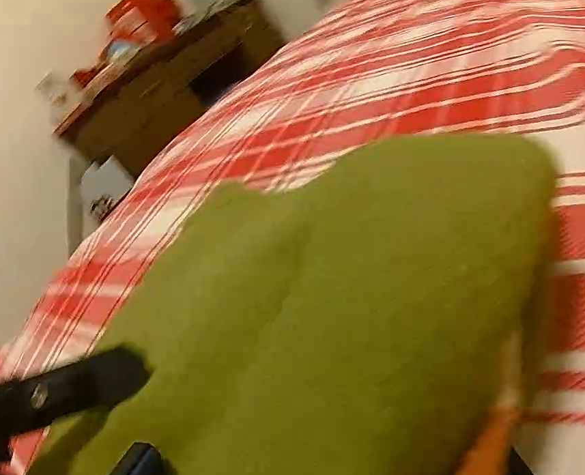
1. What's the distance from my viewpoint to the surface at (118,185)? (in metres) Just the number.
1.83
2. Between the surface at (287,35) and the surface at (452,94), how far is it? (in metres) Just the number.
2.26
3. Find which of the surface at (208,78) and the surface at (4,157) lies farther from the camera.
surface at (208,78)
4. Looking at this photo, what's the depth of the surface at (222,57)? (in metres) Just the number.
1.91
